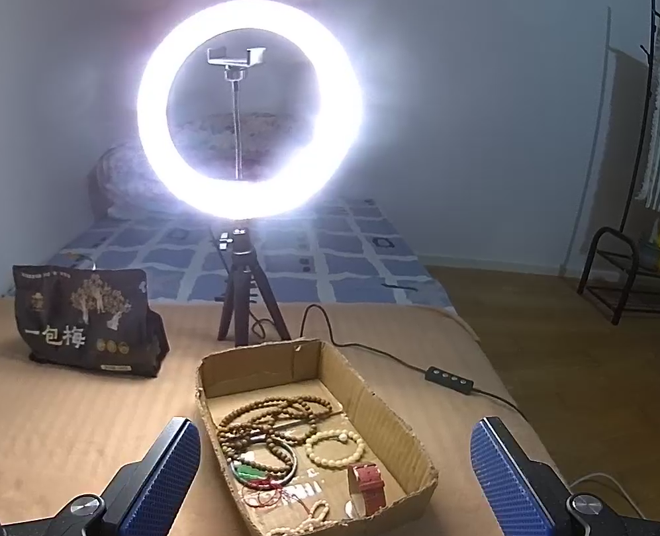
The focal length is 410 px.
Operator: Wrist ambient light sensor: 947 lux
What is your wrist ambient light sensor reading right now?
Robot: 947 lux
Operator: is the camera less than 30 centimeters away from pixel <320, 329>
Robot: no
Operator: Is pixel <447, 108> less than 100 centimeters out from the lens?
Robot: no
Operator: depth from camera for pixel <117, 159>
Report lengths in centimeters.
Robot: 111.0 centimeters
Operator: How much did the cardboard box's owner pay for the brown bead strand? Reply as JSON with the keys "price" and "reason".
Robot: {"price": null, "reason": "The photo doesn't show what was paid for it, so I can't tell."}
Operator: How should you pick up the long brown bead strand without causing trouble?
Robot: Grip gently and lift slowly, avoiding snags.
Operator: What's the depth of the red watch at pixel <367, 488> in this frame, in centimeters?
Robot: 29.8 centimeters
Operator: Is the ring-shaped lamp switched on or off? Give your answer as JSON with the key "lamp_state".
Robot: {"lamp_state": "on"}
